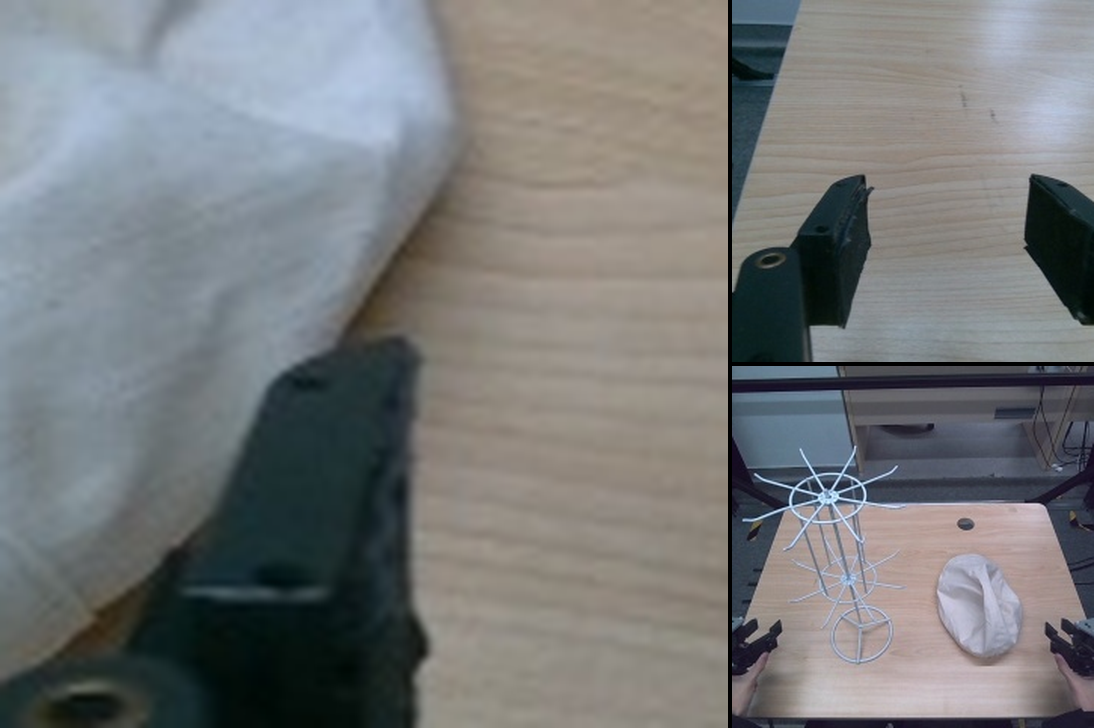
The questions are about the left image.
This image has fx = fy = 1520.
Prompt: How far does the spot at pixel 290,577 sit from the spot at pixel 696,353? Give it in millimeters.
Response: 140

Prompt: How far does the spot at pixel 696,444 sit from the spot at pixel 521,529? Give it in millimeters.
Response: 26

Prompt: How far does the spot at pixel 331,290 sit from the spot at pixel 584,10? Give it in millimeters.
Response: 90

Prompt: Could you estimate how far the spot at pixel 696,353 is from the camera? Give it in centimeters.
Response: 20.5

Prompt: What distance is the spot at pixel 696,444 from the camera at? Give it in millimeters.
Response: 195

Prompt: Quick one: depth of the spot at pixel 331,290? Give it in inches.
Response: 7.6

